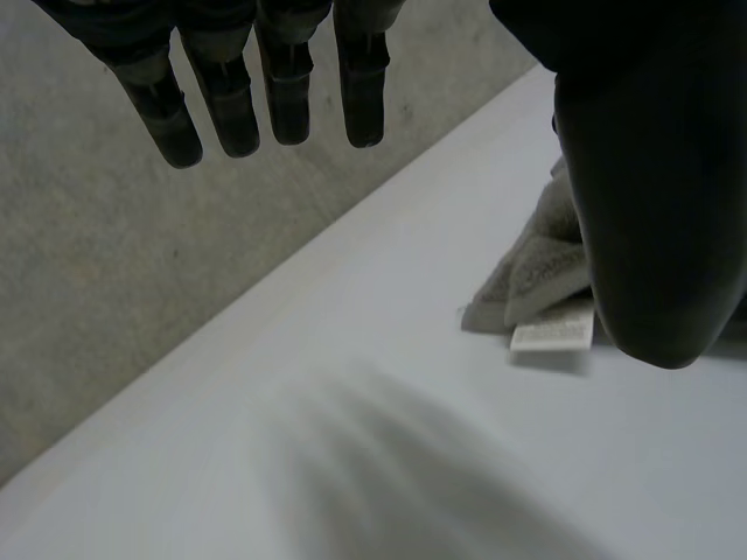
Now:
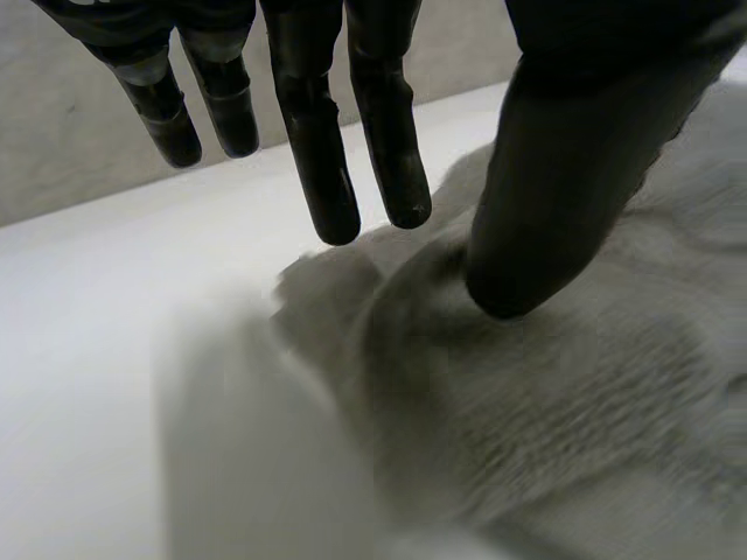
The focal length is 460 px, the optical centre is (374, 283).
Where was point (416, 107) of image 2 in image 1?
[435, 143]
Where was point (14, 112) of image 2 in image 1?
[136, 272]
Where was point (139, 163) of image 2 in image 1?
[236, 276]
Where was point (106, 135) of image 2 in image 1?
[205, 264]
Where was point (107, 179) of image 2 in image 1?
[215, 298]
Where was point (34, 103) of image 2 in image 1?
[148, 259]
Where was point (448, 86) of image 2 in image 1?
[454, 118]
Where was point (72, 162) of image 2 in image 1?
[186, 295]
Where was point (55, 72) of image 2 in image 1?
[156, 229]
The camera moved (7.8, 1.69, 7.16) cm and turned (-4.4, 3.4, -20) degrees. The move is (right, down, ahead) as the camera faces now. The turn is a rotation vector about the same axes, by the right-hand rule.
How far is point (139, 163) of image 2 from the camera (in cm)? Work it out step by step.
Match in image 1: (236, 276)
Lens distortion: small
With the camera's turn undone = (236, 276) rotated by (4.4, -3.4, 20) degrees = (222, 188)
Parallax in x = 222 - 139 = 83 px
Pixels from centre = 222 - 374 = -152 px
Depth = (focal length * move right - pixels from centre * move ahead) / parallax = (460 * 7.8 - (-152) * 7.16) / 83 = (3588 - (-1088.32)) / 83 = 4676.32 / 83 = 56.3 cm
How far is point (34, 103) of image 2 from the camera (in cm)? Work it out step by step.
Match in image 1: (148, 259)
Lens distortion: small
With the camera's turn undone = (148, 259) rotated by (4.4, -3.4, 20) degrees = (140, 138)
Parallax in x = 140 - 34 = 106 px
Pixels from centre = 140 - 374 = -234 px
Depth = (focal length * move right - pixels from centre * move ahead) / parallax = (460 * 7.8 - (-234) * 7.16) / 106 = (3588 - (-1675.44)) / 106 = 5263.44 / 106 = 49.7 cm
